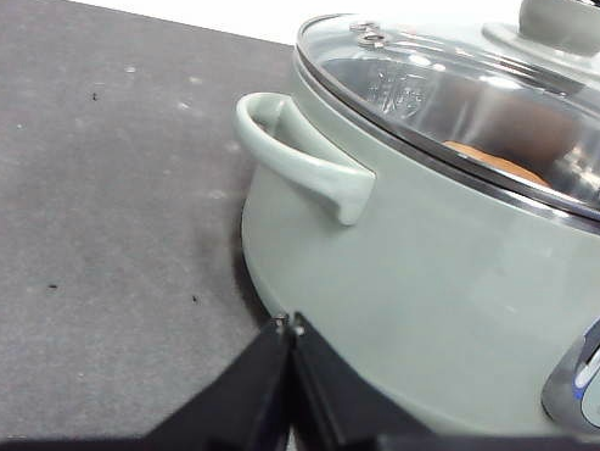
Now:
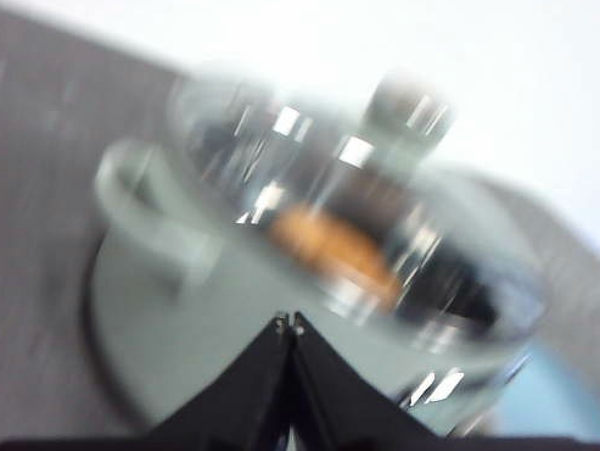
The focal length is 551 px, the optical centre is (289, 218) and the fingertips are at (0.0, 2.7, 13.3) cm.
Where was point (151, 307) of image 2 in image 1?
[309, 242]
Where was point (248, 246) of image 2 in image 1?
[409, 170]
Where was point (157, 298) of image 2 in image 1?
[315, 231]
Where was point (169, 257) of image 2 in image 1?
[322, 189]
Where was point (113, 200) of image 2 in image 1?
[252, 138]
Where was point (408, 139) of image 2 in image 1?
[570, 48]
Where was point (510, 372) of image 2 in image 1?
out of view
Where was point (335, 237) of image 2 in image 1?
[497, 161]
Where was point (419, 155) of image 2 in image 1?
[587, 63]
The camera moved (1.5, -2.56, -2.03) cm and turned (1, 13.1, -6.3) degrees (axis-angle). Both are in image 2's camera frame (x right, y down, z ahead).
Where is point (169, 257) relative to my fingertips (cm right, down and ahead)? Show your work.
Same point in image 1: (322, 189)
Lens distortion: small
With the camera's turn undone = (322, 189) rotated by (-1, -13.1, 6.3) degrees = (198, 195)
Parallax in y = 195 - 257 = -62 px
Pixels from centre = 195 - 218 = -23 px
Depth = (focal length · move down - pixels from centre · move ahead) / parallax = (551 · (-2.56) - (-23) · (-2.03)) / (-62) = (-1410.56 - 46.69) / (-62) = -1457.25 / (-62) = 23.5 cm
Right of the camera = (x - centre x) · depth / focal length = (169 - 289) · 23.5 / 551 = -5.1 cm
Down from the camera = (y - centre y) · depth / focal length = (257 - 218) · 23.5 / 551 = 1.7 cm
From the fingertips = (right, down, depth) - fingertips = (-5.1, 1.7, 23.5) - (0.0, 2.7, 13.3) = (-5.1, -1.0, 10.2) cm
Would closing now pinch that exact spot? no
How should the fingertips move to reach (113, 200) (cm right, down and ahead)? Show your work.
Same point in image 1: (252, 138)
Lens distortion: small
With the camera's turn undone = (252, 138) rotated by (-1, -13.1, 6.3) degrees = (131, 134)
Parallax in y = 134 - 200 = -66 px
Pixels from centre = 134 - 218 = -84 px
Depth = (focal length · move down - pixels from centre · move ahead) / parallax = (551 · (-2.56) - (-84) · (-2.03)) / (-66) = (-1410.56 - 170.52) / (-66) = -1581.08 / (-66) = 24.0 cm
Right of the camera = (x - centre x) · depth / focal length = (113 - 289) · 24.0 / 551 = -7.7 cm
Down from the camera = (y - centre y) · depth / focal length = (200 - 218) · 24.0 / 551 = -0.8 cm
From the fingertips = (right, down, depth) - fingertips = (-7.7, -0.8, 24.0) - (0.0, 2.7, 13.3) = (-7.7, -3.5, 10.7) cm
Would closing now pinch that exact spot? no
